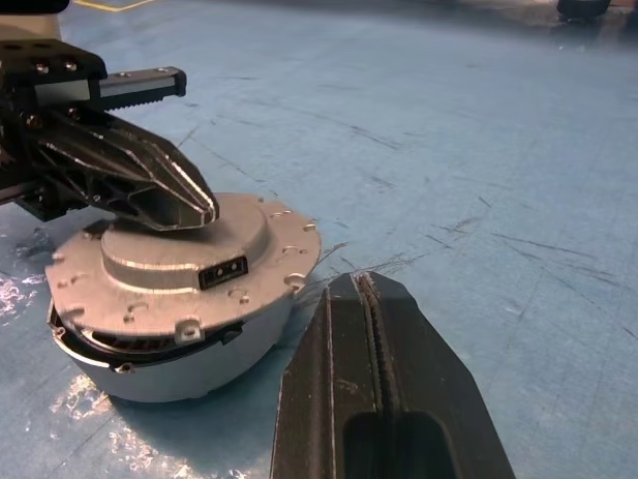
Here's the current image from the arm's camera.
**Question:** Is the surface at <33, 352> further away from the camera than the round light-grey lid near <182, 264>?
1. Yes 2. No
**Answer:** 1

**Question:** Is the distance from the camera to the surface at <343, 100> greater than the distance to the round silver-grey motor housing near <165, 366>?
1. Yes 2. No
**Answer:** 1

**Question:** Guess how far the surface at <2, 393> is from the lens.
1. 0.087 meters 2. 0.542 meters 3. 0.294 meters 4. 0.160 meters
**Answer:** 4

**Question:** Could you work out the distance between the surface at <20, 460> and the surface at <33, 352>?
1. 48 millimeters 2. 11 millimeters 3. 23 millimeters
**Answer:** 1

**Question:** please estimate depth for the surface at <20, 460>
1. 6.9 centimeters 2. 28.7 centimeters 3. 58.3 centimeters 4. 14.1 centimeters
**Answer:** 4

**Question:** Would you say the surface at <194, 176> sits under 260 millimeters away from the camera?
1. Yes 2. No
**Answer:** 1

